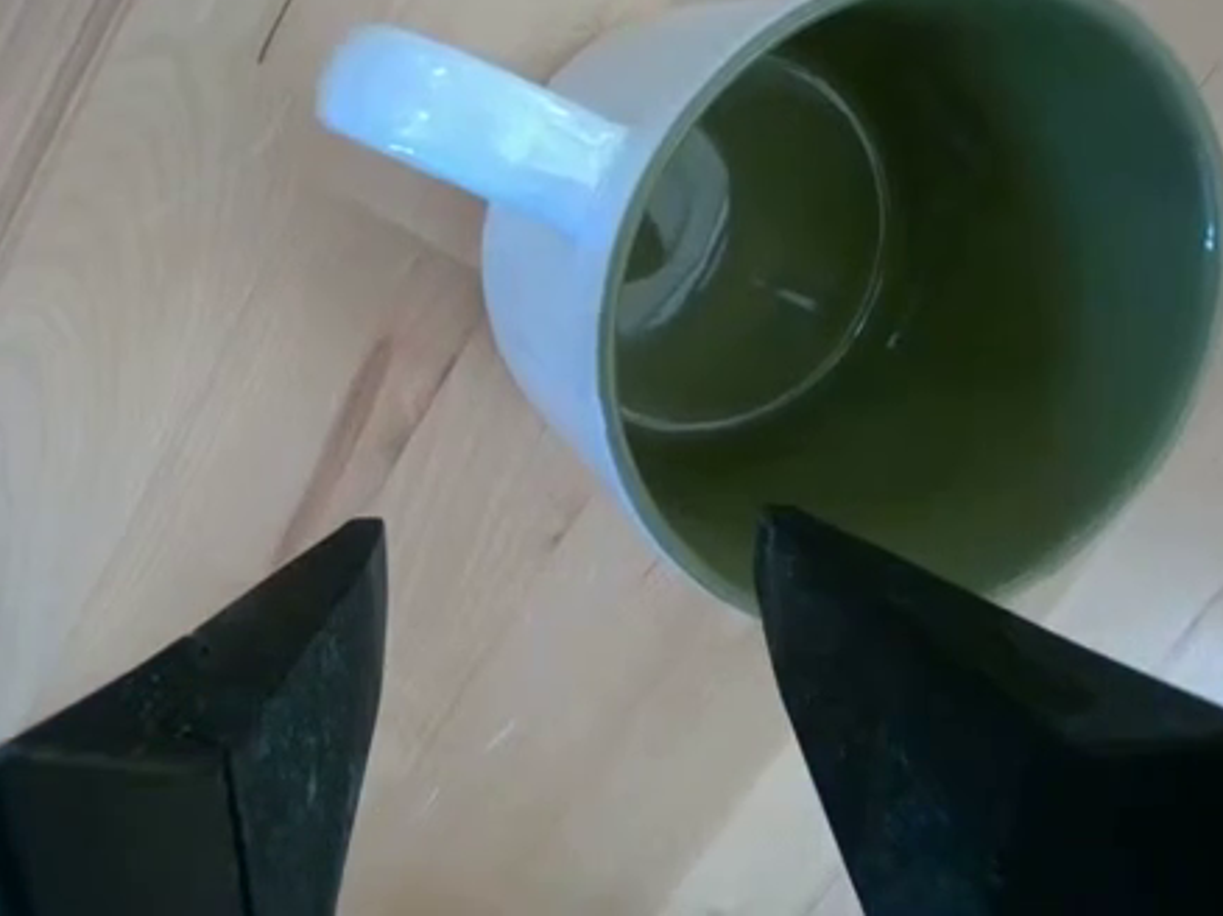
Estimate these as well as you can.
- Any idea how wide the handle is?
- 0.016 m
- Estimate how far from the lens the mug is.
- 0.200 m
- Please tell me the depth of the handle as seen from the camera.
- 0.115 m
